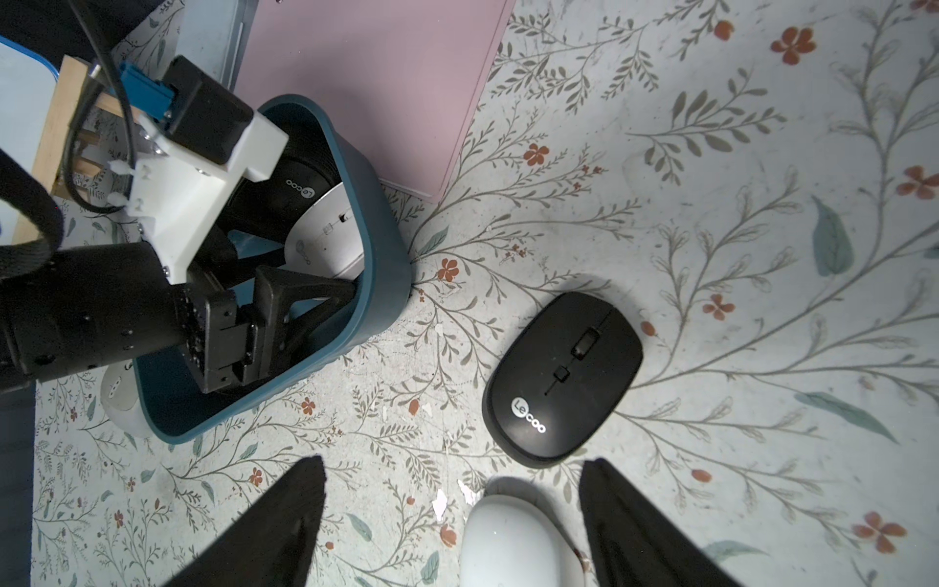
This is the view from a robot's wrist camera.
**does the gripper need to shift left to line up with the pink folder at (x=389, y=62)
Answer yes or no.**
yes

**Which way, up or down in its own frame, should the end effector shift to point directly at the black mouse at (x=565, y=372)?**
down

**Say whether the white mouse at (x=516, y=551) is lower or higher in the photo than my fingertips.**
lower

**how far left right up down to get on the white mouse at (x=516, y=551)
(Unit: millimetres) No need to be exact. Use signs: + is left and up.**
-32, -111

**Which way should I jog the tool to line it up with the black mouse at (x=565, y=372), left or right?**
right

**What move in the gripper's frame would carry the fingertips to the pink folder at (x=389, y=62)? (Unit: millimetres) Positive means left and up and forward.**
53, 119, 237

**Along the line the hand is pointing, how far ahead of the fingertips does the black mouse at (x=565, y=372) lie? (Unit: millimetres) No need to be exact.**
72

